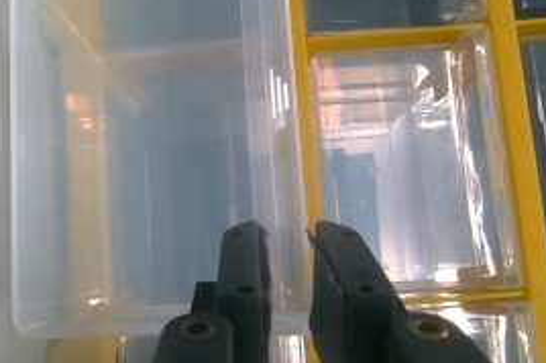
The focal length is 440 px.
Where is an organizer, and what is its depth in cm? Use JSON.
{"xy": [410, 143], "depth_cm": 20.5}
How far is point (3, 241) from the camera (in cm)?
15.8
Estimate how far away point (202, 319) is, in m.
0.073
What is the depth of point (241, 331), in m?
0.076
